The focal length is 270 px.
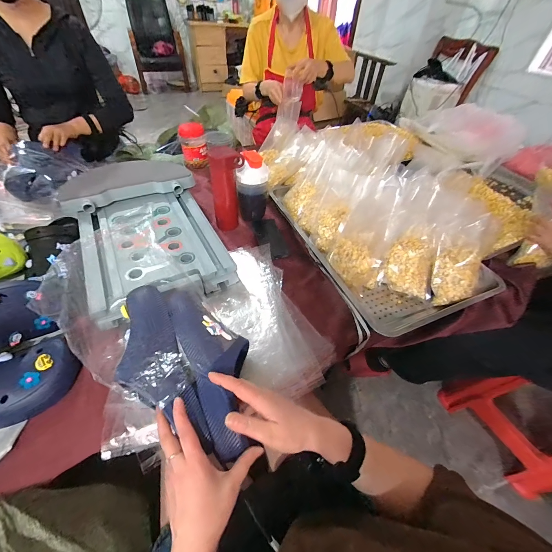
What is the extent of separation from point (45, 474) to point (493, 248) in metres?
1.086

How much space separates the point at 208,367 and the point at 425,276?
537 millimetres

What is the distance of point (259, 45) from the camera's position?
1212mm

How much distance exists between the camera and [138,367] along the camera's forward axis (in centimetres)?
38.3

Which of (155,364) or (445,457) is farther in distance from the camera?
(445,457)

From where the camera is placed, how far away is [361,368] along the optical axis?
1.266 metres

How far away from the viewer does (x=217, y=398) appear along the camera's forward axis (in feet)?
1.260

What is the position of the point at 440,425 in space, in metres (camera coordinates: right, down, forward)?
(0.764, 0.692, 1.242)

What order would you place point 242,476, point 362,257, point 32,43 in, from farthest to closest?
point 32,43, point 362,257, point 242,476

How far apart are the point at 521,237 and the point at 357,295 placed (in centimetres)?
60.1

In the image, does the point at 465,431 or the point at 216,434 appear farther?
the point at 465,431

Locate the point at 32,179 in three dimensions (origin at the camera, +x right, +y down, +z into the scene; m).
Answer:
(-0.712, -0.282, 0.784)

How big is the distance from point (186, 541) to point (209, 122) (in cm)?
149.9

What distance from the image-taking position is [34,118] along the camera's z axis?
1058 millimetres

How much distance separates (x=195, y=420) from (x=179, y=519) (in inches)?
3.98

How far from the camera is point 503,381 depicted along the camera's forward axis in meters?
0.946

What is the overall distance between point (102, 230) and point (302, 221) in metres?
0.528

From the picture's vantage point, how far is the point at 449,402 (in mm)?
1208

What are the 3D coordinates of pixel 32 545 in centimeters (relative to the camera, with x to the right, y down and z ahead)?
(-36.5, 40.3, 40.1)

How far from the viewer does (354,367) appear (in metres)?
1.276

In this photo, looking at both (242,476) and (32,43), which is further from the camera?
(32,43)

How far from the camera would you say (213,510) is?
1.019ft

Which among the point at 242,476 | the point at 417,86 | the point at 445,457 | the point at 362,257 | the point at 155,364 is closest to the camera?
the point at 242,476
